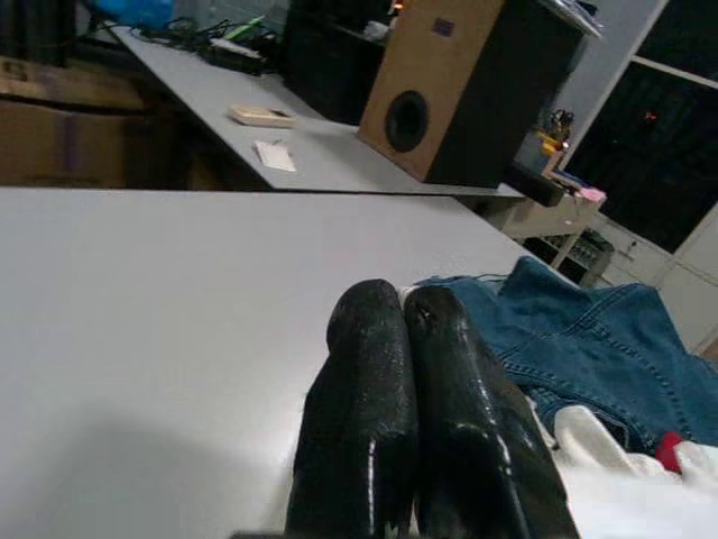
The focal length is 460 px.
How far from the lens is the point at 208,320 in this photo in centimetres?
35.9

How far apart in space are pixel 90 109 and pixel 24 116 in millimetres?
139

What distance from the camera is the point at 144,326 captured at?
33.3 cm

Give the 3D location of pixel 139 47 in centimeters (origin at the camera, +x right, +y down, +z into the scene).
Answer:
(-46.4, -46.7, 94.3)

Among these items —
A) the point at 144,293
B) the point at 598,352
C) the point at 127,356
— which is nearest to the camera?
the point at 127,356

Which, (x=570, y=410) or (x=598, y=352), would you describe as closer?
(x=570, y=410)

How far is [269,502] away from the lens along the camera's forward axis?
0.256m

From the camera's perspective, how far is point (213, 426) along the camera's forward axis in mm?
283

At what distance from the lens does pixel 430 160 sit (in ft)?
2.735

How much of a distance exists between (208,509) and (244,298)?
189 millimetres

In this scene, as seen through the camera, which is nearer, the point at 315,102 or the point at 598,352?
the point at 598,352

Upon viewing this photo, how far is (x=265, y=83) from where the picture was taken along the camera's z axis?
41.51 inches

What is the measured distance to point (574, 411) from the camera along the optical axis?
0.995 ft

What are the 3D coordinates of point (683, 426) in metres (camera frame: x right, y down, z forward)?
(0.290, 0.140, 0.403)

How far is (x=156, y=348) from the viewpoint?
0.318 m

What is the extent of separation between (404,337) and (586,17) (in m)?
0.960

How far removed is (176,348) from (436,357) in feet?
0.970

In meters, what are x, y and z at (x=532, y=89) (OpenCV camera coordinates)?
(0.332, -0.350, 0.871)

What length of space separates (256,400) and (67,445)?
0.109 meters

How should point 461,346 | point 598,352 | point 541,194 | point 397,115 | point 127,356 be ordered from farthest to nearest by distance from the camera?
point 541,194 → point 397,115 → point 598,352 → point 127,356 → point 461,346

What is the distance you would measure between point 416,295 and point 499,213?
1056mm

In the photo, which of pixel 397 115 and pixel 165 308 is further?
pixel 397 115

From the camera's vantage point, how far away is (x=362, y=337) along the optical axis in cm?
7.0
